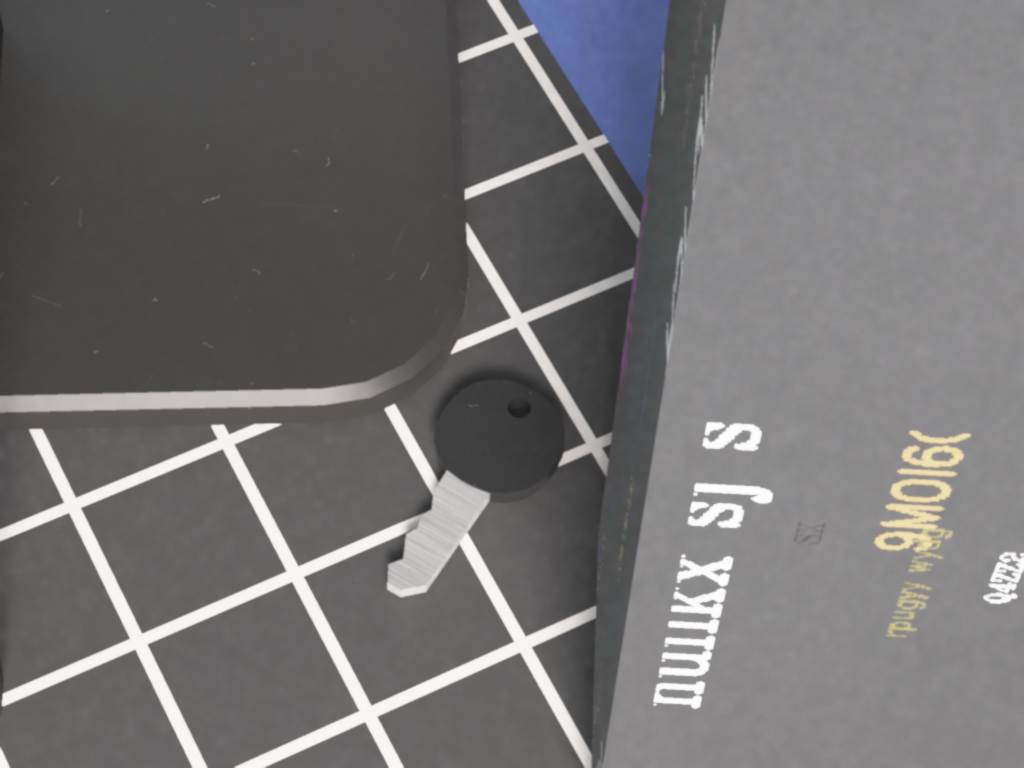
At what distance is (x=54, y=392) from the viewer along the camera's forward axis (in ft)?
1.534

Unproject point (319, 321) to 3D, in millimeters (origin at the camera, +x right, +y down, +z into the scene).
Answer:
(-33, -11, 477)

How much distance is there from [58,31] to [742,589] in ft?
0.677

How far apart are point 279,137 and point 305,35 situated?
0.076 feet

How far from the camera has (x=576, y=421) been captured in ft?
1.574

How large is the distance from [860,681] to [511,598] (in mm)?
94

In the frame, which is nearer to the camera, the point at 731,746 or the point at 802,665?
the point at 802,665

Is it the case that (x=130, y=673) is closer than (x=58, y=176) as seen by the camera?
Yes

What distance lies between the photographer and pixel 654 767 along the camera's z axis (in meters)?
0.409

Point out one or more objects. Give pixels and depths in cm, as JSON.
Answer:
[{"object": "key", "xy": [479, 471], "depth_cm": 47.0}]

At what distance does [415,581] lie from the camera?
0.460m

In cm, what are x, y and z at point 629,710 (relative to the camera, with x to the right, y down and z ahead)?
(1.7, 4.6, 39.2)

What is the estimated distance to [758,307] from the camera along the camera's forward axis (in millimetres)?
301

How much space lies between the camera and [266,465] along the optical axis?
473 mm

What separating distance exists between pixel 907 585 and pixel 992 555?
13mm

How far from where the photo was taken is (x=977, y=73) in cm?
26.4

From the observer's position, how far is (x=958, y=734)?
395 millimetres

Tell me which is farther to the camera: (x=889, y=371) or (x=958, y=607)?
(x=958, y=607)
